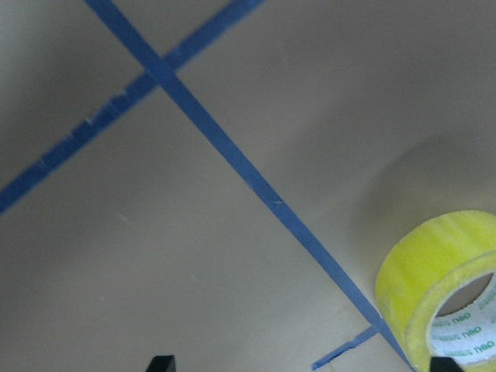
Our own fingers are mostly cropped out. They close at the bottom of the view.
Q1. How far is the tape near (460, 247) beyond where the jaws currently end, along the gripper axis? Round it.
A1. 9 cm

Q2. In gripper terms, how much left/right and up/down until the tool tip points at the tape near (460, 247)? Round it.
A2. right: 10 cm / up: 3 cm

